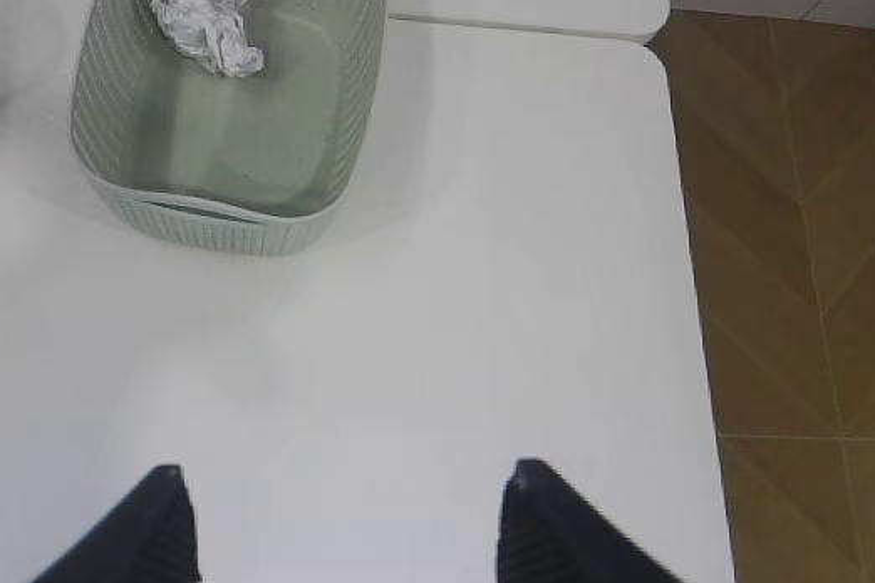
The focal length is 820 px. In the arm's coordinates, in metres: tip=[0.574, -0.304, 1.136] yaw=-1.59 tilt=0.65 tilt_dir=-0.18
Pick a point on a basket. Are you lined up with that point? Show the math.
Basket: pixel (208, 161)
Spot straight below the gripper: (257, 491)
Gap right in the picture ≈ -0.033 m
Gap up in the picture ≈ 0.203 m
Picture right, in the arm's axes = (cos(yaw), sin(yaw)) = (cos(-1.59), sin(-1.59)) = (-0.019, -1.000)
Picture up, in the arm's axes = (-sin(yaw), cos(yaw)) = (1.000, -0.019)
Move = gap right × picture right + gap up × picture up = -0.033 × (-0.019, -1.000) + 0.203 × (1.000, -0.019) = (0.204, 0.029) m
New position = tip + move = (0.574, -0.304) + (0.204, 0.029) = (0.778, -0.275) m
Length of the move = √(0.204² + 0.029²) = 0.206 m
Lined up (within 0.02 m)? 0.206 ≥ 0.02, so no
